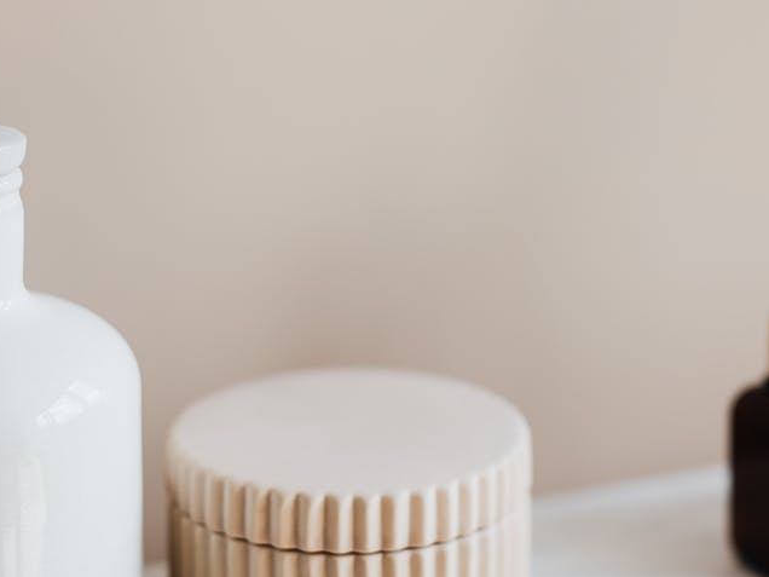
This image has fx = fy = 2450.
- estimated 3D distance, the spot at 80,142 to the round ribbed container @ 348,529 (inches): 6.1
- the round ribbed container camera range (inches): 27.5
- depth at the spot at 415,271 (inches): 32.2
